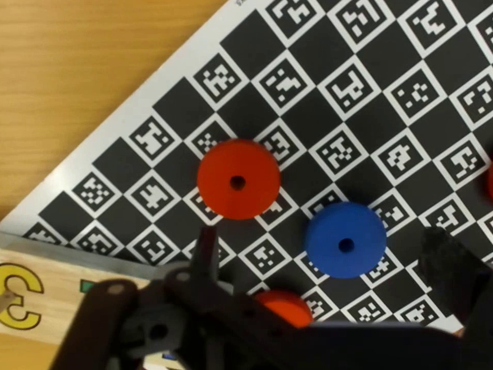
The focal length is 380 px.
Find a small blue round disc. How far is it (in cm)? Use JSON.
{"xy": [346, 240], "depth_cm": 18.0}
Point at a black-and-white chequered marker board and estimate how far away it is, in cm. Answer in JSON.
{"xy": [384, 123], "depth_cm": 16.5}
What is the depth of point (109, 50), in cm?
16.2
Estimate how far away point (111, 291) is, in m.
0.105
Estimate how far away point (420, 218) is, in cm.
18.0
